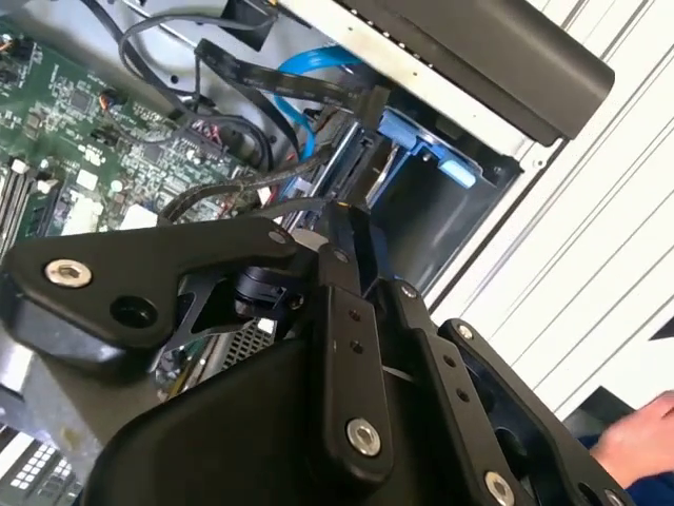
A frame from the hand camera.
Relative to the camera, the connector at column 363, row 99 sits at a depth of 142 mm.
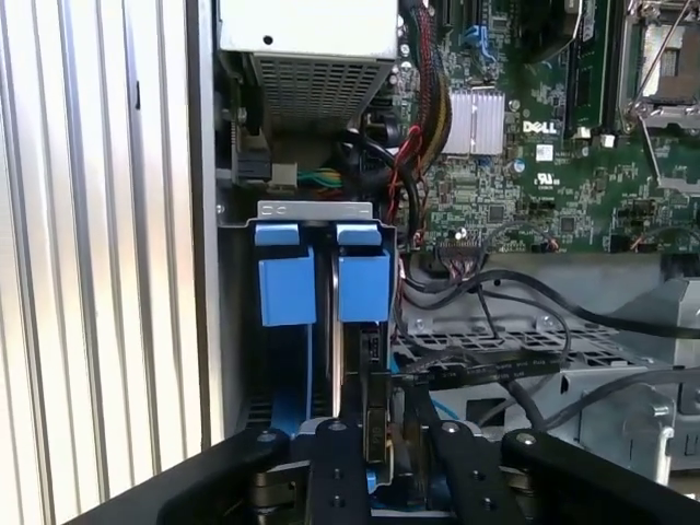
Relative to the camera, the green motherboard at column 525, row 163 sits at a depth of 316 mm.
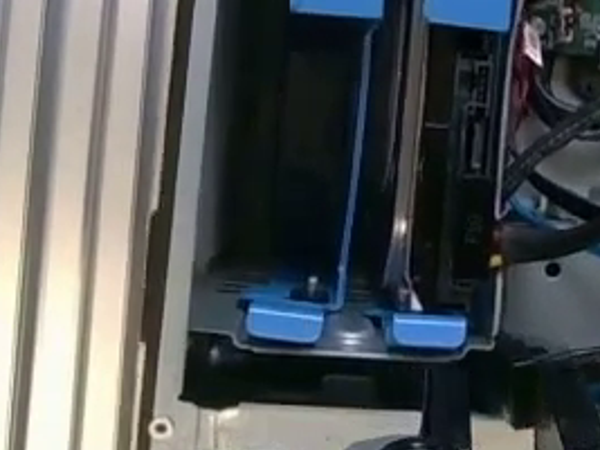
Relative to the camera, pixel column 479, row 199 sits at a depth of 201 mm.
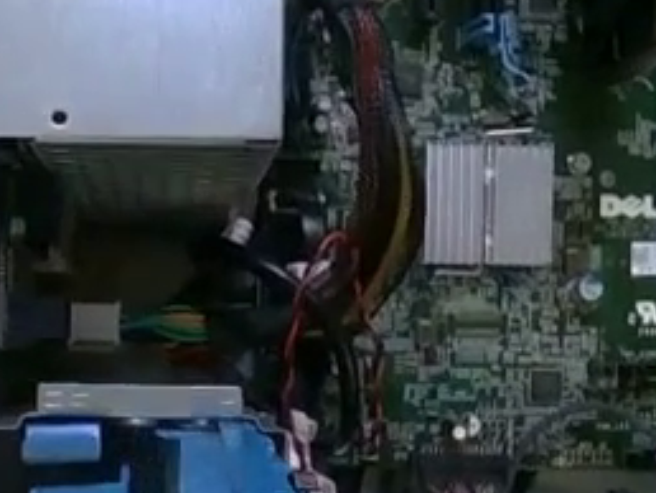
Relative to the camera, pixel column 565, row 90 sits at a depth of 377 mm.
